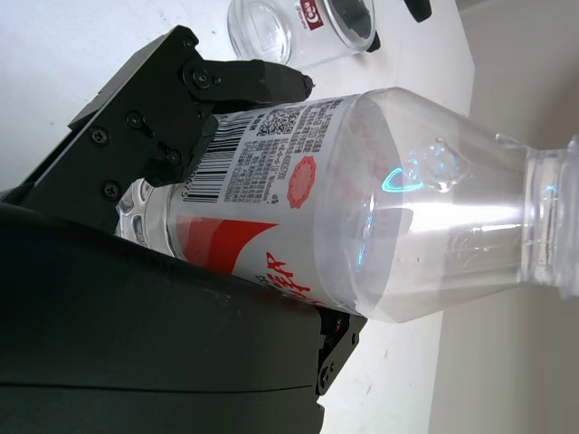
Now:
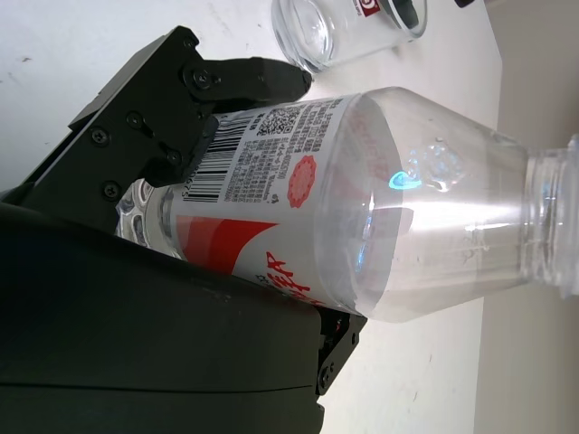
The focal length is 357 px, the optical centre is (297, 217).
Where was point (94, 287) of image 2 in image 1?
on the gripper
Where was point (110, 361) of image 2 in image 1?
on the gripper
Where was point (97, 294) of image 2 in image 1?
on the gripper
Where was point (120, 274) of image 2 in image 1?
on the gripper
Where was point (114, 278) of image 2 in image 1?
on the gripper
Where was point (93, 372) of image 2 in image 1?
on the gripper
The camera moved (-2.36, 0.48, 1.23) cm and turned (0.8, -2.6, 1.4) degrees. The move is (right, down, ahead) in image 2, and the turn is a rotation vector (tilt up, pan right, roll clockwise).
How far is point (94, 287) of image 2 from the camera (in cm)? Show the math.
In image 1: it moves with the camera, so can't triangulate
Depth ≈ 5.1 cm
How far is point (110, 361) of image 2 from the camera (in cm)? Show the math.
In image 1: it moves with the camera, so can't triangulate
Depth ≈ 5.2 cm
